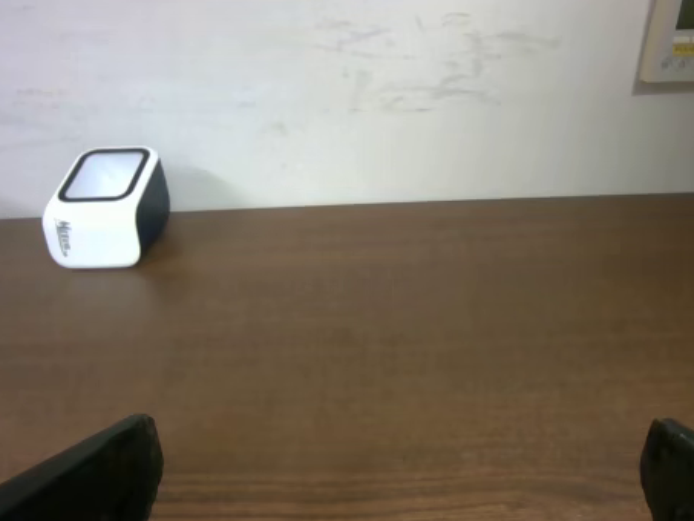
Estimate the real-world distance between the spot at (x=281, y=183) and the spot at (x=552, y=512). [millimetres] Roughly is fine.
480 mm
Estimate the real-world distance between the spot at (x=526, y=403) and the spot at (x=601, y=86). [millimetres] Roughly is fine.
427 mm
Estimate the real-world distance between the spot at (x=167, y=399) and the spot at (x=379, y=399). [millimetres] Roughly is fine.
146 mm
Is the spot at (x=281, y=183) nearer the camera than the spot at (x=258, y=389), or is it the reverse?
the spot at (x=258, y=389)
Estimate how far from the lens the spot at (x=601, y=86) is. [millimetres] Roughly is fine.
562 mm
